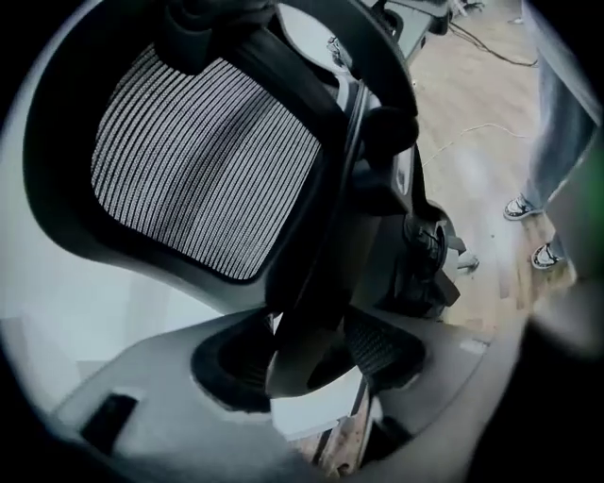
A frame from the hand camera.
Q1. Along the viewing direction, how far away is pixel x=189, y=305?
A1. It's about 20.7 inches away.

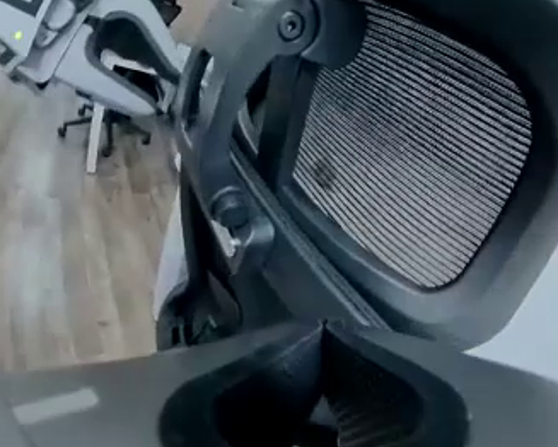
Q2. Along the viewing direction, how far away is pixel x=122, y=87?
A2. It's about 7.5 inches away.

